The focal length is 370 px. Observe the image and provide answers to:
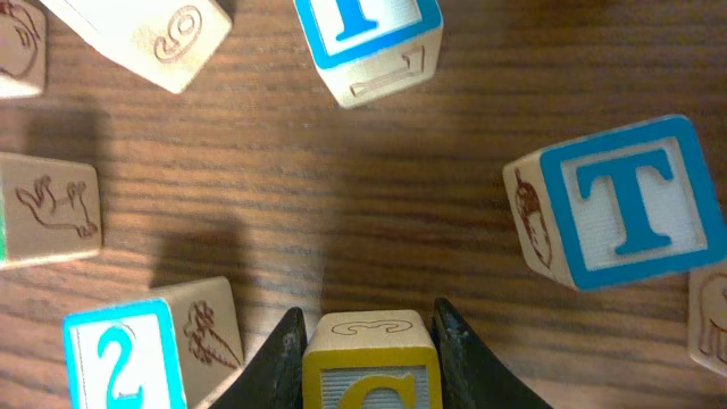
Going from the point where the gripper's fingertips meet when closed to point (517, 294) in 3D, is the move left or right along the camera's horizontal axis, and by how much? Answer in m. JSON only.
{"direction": "right", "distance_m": 0.045}

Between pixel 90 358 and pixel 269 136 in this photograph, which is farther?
pixel 269 136

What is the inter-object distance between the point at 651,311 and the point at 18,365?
7.85 inches

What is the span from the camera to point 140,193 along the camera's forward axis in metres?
0.121

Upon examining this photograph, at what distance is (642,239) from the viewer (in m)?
0.073

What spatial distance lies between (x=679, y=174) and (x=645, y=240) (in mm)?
15

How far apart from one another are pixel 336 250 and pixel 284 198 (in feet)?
0.075

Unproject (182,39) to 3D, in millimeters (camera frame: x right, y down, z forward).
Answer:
(-51, -47, 105)

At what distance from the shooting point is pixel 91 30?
9.2cm

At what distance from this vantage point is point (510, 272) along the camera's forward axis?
4.12 inches

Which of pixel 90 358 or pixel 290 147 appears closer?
pixel 90 358

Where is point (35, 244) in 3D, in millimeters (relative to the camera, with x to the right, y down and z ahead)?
(-89, 12, 100)

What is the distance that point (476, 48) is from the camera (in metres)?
0.108

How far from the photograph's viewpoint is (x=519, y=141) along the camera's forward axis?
0.346 feet

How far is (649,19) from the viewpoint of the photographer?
10.2cm

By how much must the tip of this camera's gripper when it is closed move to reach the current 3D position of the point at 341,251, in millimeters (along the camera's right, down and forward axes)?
(-5, -20, 17)

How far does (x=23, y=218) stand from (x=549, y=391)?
15.1 cm

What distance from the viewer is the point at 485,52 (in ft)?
0.352

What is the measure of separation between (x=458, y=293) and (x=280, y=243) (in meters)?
0.055

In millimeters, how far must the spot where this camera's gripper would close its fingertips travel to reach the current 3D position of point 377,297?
17

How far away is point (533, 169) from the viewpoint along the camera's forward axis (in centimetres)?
8.0

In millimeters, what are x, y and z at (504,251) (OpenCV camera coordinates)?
(41, 14, 105)

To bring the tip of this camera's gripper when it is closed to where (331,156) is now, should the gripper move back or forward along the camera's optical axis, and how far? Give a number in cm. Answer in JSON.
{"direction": "forward", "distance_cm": 1.8}

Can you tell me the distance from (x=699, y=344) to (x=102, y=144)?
0.609 feet
